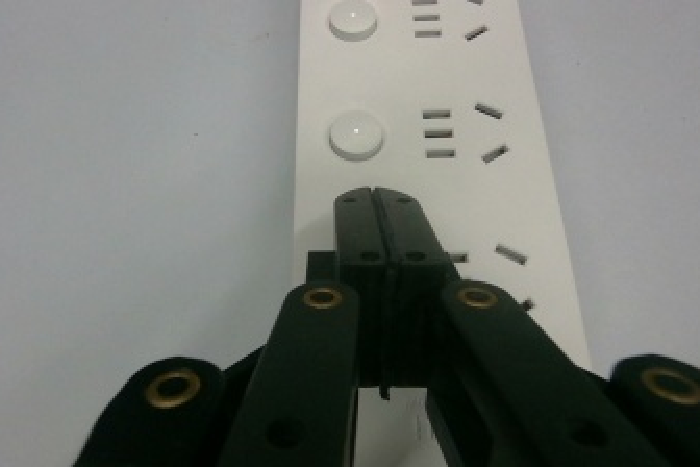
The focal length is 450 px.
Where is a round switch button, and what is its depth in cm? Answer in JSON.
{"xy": [357, 134], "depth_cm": 12.8}
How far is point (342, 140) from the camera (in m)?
0.127
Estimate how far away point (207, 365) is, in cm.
6.5
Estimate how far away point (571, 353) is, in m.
0.103
